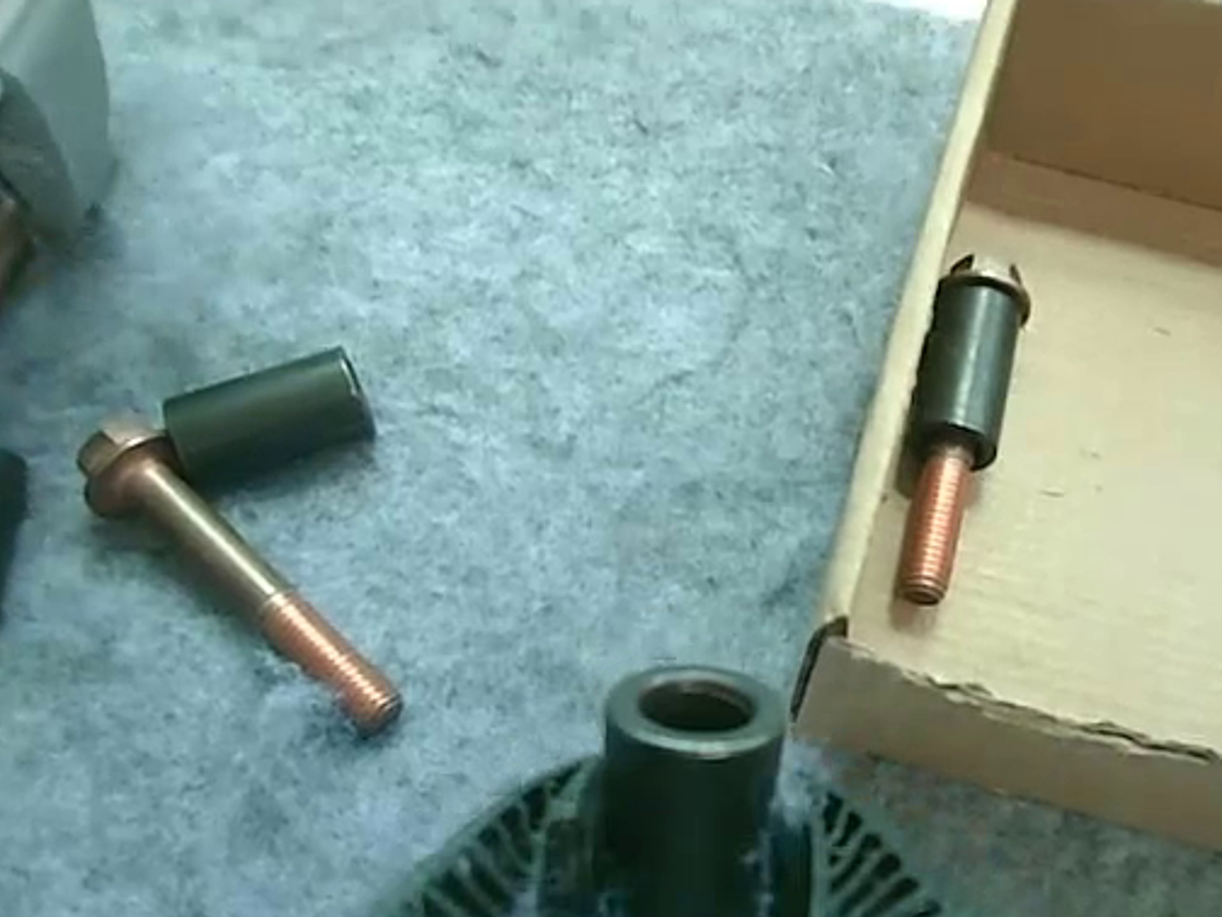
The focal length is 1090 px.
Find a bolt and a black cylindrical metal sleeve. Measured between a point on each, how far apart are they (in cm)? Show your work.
Bolt: pixel (124, 462), depth ≈ 19.8 cm
Black cylindrical metal sleeve: pixel (680, 830), depth ≈ 11.3 cm
Offset across the image ≈ 11.5 cm
Depth offset = 19.8 - 11.3 = 8.5 cm
Distance = √(offset across the image² + depth offset²) = √(11.5² + 8.5²) = 14.3 cm
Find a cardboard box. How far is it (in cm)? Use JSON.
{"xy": [1208, 631], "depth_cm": 21.3}
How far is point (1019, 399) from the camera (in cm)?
23.2
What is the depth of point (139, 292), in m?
0.228
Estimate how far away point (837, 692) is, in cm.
17.3
